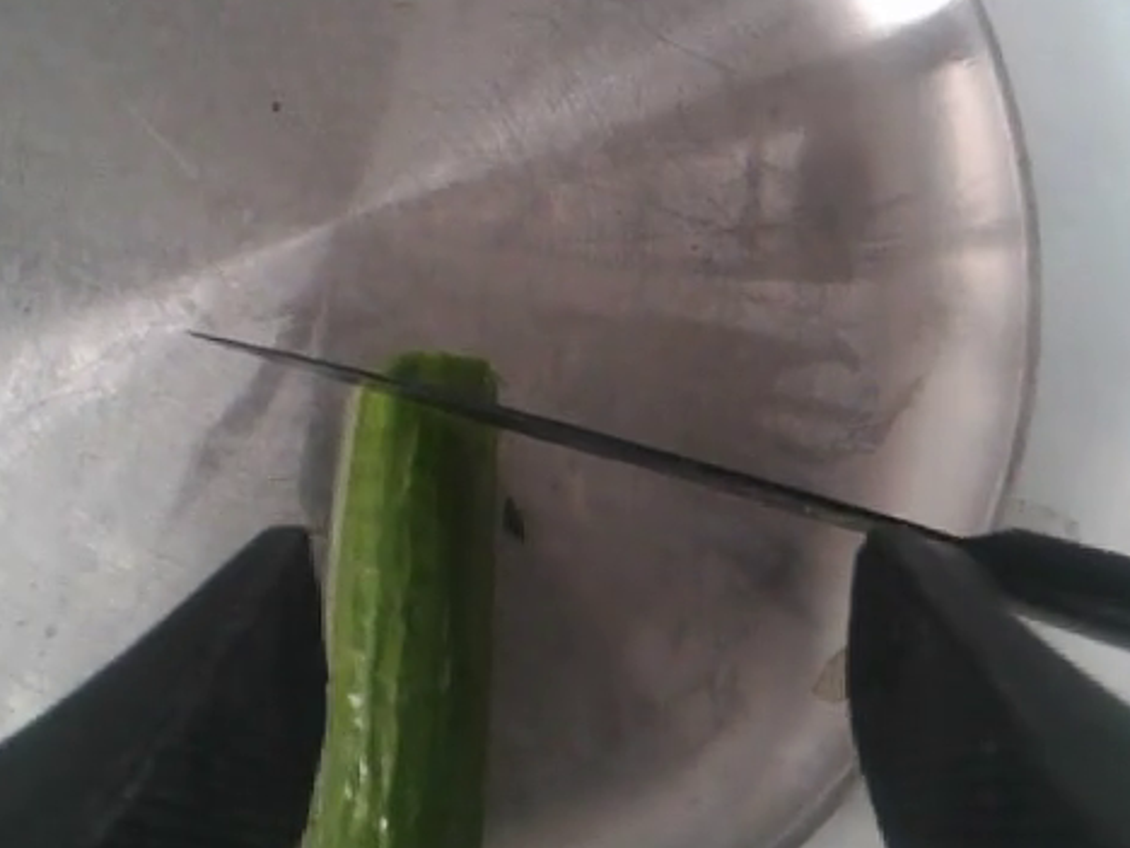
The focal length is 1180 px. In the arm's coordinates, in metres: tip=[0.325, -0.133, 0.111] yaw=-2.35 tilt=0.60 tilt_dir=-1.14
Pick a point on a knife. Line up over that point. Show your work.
Knife: pixel (650, 460)
Going straight down, the gripper lands at: (486, 587)
Error right in the picture ≈ 0.032 m
Error up in the picture ≈ 0.020 m
Picture right, in the arm's axes = (cos(yaw), sin(yaw)) = (cos(-2.35), sin(-2.35)) = (-0.703, -0.711)
Picture up, in the arm's axes = (-sin(yaw), cos(yaw)) = (0.711, -0.703)
Move = error right × picture right + error up × picture up = 0.032 × (-0.703, -0.711) + 0.020 × (0.711, -0.703) = (-0.008, -0.037) m
New position = tip + move = (0.325, -0.133) + (-0.008, -0.037) = (0.317, -0.170) m
Distance to move = √((-0.008)² + (-0.037)²) = 0.038 m
Already lined up (within 0.02 m)? 0.038 ≥ 0.02, so no
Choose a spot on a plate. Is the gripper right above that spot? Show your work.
Plate: pixel (602, 88)
Going straight down, the gripper lands at: (486, 587)
Error right in the picture ≈ 0.023 m
Error up in the picture ≈ 0.088 m
Picture right, in the arm's axes = (cos(yaw), sin(yaw)) = (cos(-2.35), sin(-2.35)) = (-0.703, -0.711)
Picture up, in the arm's axes = (-sin(yaw), cos(yaw)) = (0.711, -0.703)
Move = error right × picture right + error up × picture up = 0.023 × (-0.703, -0.711) + 0.088 × (0.711, -0.703) = (0.046, -0.078) m
New position = tip + move = (0.325, -0.133) + (0.046, -0.078) = (0.371, -0.211) m
Distance to move = √(0.046² + (-0.078)²) = 0.091 m
Lined up (within 0.02 m)? 0.091 ≥ 0.02, so no
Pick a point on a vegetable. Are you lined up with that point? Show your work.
Vegetable: pixel (404, 668)
Going straight down, the gripper lands at: (486, 587)
Error right in the picture ≈ -0.012 m
Error up in the picture ≈ -0.011 m
Picture right, in the arm's axes = (cos(yaw), sin(yaw)) = (cos(-2.35), sin(-2.35)) = (-0.703, -0.711)
Picture up, in the arm's axes = (-sin(yaw), cos(yaw)) = (0.711, -0.703)
Move = error right × picture right + error up × picture up = -0.012 × (-0.703, -0.711) + (-0.011) × (0.711, -0.703) = (0.001, 0.016) m
New position = tip + move = (0.325, -0.133) + (0.001, 0.016) = (0.326, -0.117) m
Distance to move = √(0.001² + 0.016²) = 0.016 m
Lined up (within 0.02 m)? 0.016 < 0.02, so yes
